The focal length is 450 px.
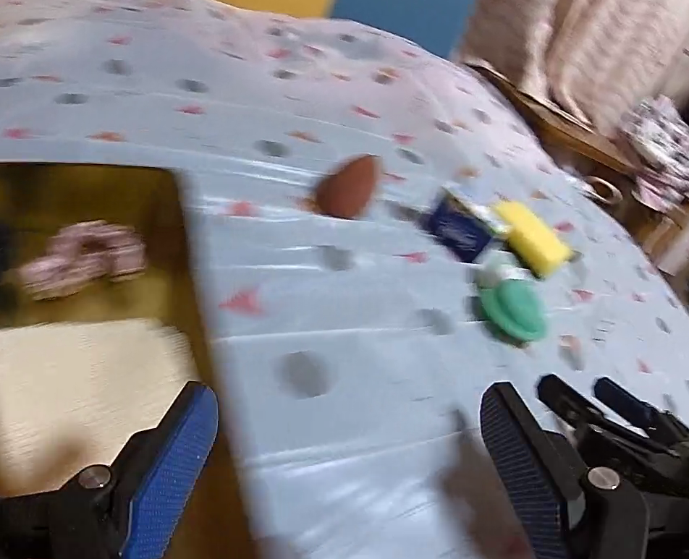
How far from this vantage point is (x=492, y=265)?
0.413 m

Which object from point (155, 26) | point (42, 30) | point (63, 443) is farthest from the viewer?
point (155, 26)

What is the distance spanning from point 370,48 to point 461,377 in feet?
2.236

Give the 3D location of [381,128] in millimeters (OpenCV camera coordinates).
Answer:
(53, -216, 610)

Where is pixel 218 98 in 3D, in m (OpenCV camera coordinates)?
(-0.158, -0.224, 0.507)

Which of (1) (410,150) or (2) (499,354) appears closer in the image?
(2) (499,354)

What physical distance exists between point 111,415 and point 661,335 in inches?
26.66

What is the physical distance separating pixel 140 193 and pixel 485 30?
127.9cm

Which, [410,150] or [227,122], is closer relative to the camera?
[227,122]

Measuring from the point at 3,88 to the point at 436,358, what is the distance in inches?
19.99

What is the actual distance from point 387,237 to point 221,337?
203mm

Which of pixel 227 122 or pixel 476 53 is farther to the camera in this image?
pixel 476 53

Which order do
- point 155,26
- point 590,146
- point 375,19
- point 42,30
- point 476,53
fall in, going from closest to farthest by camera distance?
point 42,30
point 155,26
point 375,19
point 590,146
point 476,53

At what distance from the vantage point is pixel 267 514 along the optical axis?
0.655 ft

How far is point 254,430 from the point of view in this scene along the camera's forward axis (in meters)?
0.231

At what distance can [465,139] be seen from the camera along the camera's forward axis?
61.8 centimetres

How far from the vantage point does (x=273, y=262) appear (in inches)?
12.71

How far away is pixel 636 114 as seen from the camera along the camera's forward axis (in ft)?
5.097

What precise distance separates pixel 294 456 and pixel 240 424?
0.111 ft

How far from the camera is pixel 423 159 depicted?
57.0cm

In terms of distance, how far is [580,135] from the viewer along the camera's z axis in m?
1.119

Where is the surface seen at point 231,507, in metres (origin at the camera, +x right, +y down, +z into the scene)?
(-0.054, 0.109, 0.188)

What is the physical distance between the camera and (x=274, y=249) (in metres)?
0.333
